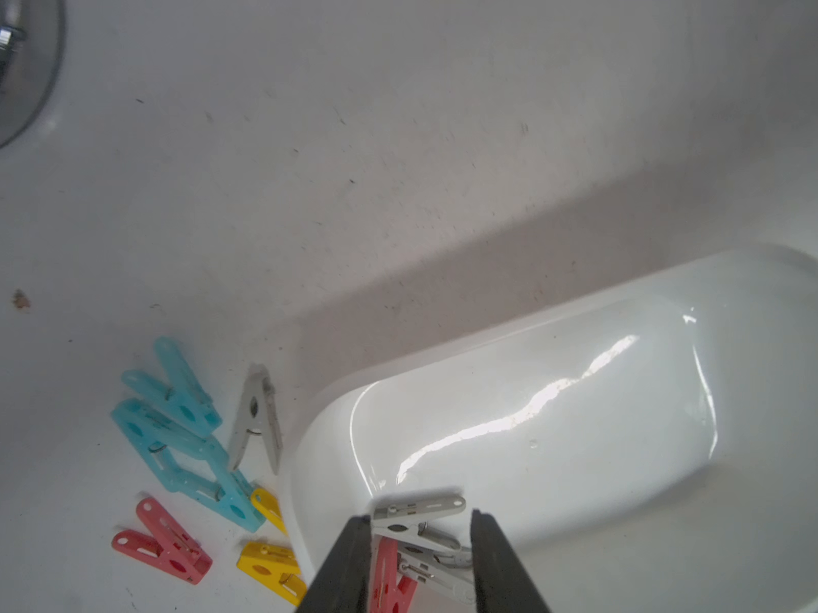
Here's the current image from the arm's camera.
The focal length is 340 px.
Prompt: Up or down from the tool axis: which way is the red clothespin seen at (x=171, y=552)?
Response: down

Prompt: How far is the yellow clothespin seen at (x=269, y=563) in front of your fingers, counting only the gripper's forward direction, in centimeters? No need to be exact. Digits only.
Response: 6

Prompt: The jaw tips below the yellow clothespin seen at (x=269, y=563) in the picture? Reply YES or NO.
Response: NO

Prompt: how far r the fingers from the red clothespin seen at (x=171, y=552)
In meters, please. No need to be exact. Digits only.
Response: 0.20

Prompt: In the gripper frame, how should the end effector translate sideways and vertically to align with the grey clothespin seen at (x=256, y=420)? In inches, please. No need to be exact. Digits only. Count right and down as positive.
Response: [-3, 2]

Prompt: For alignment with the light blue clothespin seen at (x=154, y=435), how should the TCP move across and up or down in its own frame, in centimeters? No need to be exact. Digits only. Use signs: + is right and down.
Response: [-14, 6]

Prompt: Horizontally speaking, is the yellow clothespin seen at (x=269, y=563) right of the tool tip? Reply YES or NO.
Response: NO

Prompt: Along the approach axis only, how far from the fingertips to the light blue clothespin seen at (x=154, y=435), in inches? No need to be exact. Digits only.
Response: 3

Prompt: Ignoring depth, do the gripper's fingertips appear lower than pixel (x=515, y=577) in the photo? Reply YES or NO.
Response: NO

